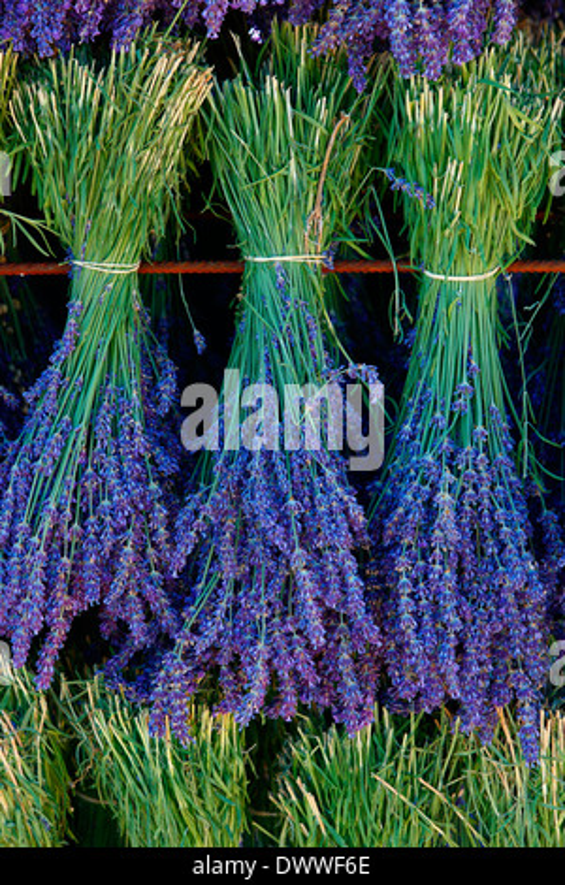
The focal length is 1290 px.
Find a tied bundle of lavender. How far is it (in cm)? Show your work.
Pixel: (262, 479)
Opposite edges: (262, 710), (296, 32)
Apparent size = √((296 − 262)² + (710 − 32)²) = 679 px
True size ≈ 40.0 cm
Distance from the camera = focal length × true size / apparent size = 1290 × 40.0 / 679 = 76.0 cm
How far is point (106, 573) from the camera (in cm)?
76.6
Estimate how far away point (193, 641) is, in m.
0.743
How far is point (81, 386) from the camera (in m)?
0.782
